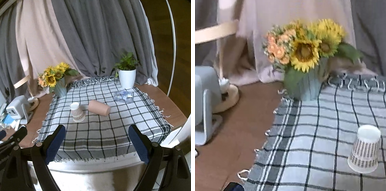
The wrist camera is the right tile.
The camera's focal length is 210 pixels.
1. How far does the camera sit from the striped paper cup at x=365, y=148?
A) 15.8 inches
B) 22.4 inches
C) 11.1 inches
A)
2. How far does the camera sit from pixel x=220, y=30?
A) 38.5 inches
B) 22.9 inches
B)
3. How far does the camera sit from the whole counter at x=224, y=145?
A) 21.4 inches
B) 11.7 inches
A)
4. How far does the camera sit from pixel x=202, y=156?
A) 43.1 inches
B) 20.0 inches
B)
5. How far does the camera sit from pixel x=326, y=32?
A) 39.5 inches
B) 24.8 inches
B)
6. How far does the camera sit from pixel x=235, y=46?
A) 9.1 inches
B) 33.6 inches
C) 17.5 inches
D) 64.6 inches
B)
